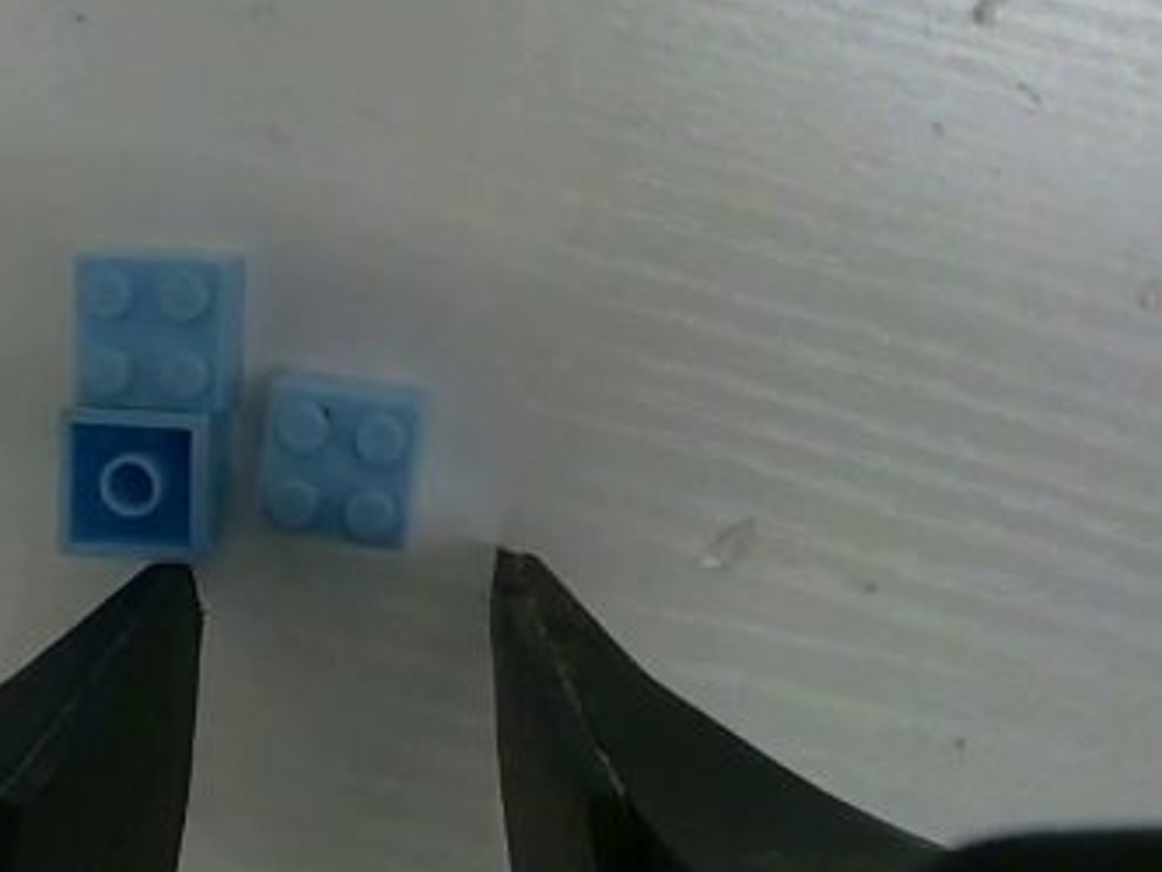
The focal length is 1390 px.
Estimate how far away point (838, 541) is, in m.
0.15
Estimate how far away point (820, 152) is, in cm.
14.1
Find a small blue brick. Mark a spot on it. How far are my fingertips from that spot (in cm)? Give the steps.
Where the fingertips would meet: pixel (343, 591), depth ≈ 14.9 cm
Small blue brick: pixel (341, 453), depth ≈ 14.3 cm
Forward = object depth - fingertip depth = 14.3 - 14.9 = -0.6 cm
Right of the fingertips ≈ 0.0 cm
Down from the fingertips ≈ -1.5 cm
Distance = √(forward² + right² + down²) = √((-0.6)² + 0.0² + (-1.5)²) = 1.6 cm
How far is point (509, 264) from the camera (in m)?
0.15
